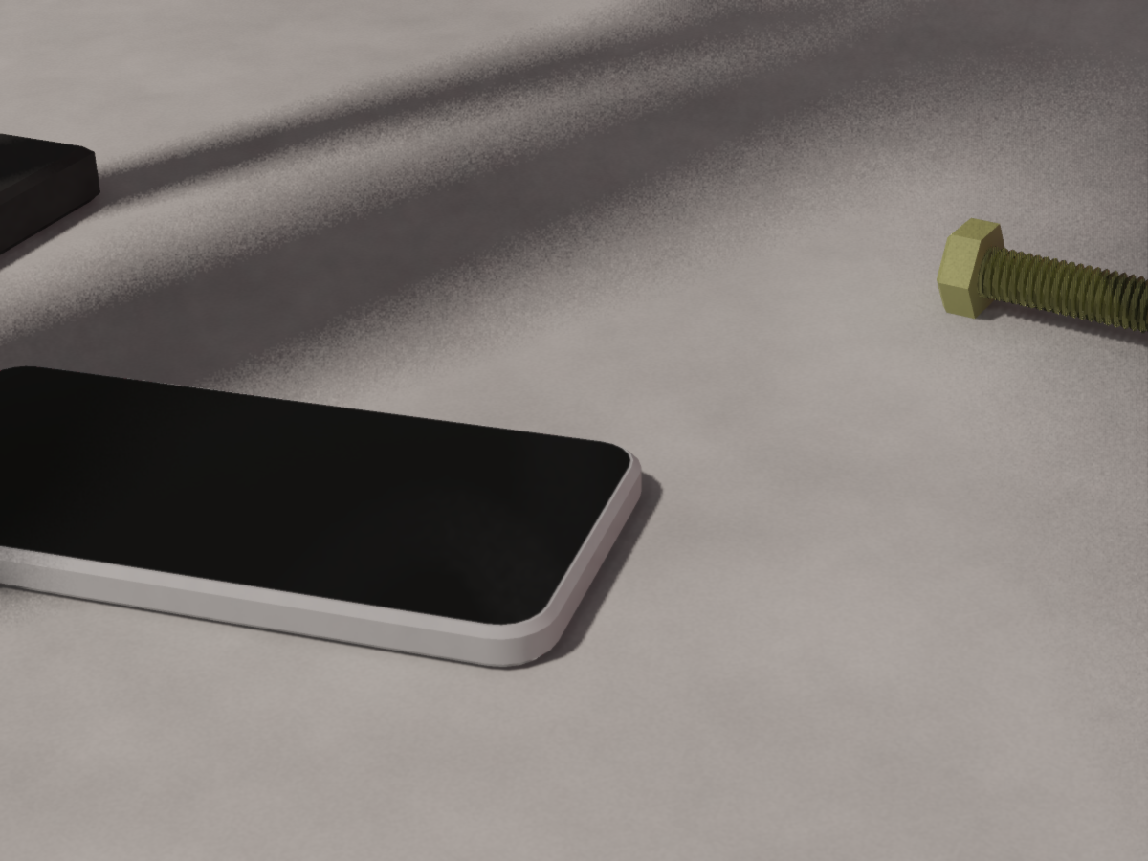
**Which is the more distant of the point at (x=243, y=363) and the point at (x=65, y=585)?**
The point at (x=243, y=363) is further away.

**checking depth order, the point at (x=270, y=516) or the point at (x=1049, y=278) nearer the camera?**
That's the point at (x=270, y=516).

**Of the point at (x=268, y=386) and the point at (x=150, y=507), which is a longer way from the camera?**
I think the point at (x=268, y=386).

